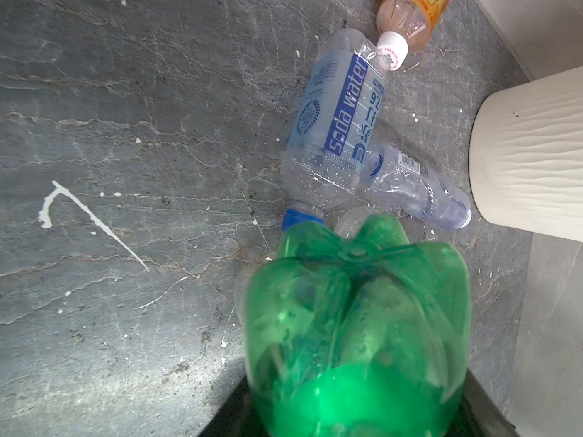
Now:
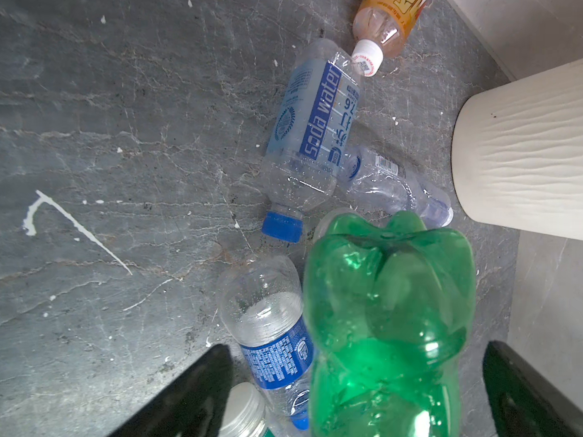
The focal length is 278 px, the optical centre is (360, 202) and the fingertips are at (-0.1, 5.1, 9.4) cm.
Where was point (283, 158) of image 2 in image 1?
[305, 153]
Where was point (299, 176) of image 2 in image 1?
[322, 173]
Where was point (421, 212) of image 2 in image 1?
[441, 213]
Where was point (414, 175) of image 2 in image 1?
[435, 174]
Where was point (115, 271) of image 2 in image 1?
[131, 267]
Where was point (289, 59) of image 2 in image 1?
[311, 49]
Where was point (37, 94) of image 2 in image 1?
[55, 79]
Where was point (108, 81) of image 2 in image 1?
[127, 67]
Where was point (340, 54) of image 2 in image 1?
[367, 45]
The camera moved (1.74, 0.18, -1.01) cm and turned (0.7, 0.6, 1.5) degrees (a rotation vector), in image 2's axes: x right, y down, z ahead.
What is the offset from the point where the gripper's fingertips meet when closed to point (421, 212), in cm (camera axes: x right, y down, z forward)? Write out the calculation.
Match in image 1: (441, 213)
Lens distortion: small
With the camera's turn undone = (441, 213) rotated by (-0.7, -0.6, -1.5) degrees = (438, 214)
Shift in x = 438 − 421 = 17 px
Pixels from centre = 438 − 360 = 78 px
Depth = (focal length × move right − pixels from centre × move ahead) ÷ shift = (278 × 1.74 − 78 × (-1.01)) ÷ 17 = (483.72 − (-78.78)) ÷ 17 = 562.5 ÷ 17 = 33.1 cm
Right of the camera = (x − centre x) × depth ÷ focal length = (421 − 360) × 33.1 ÷ 278 = 7.3 cm
Down from the camera = (y − centre y) × depth ÷ focal length = (212 − 202) × 33.1 ÷ 278 = 1.2 cm
Offset = (right, down, depth) − fingertips = (7.3, 1.2, 33.1) − (-0.1, 5.1, 9.4) = (7.4, -3.9, 23.7) cm
Would closing now pinch that exact spot? no
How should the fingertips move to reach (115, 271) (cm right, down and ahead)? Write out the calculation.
Match in image 1: (131, 267)
Lens distortion: small, but non-square pixels can throw off triangulation
Depth ≈ 19.2 cm
Right of the camera ≈ -16.9 cm
Down from the camera ≈ 4.5 cm
Offset = (right, down, depth) − fingertips = (-16.9, 4.5, 19.2) − (-0.1, 5.1, 9.4) = (-16.8, -0.6, 9.8) cm
Would closing now pinch that exact spot? no
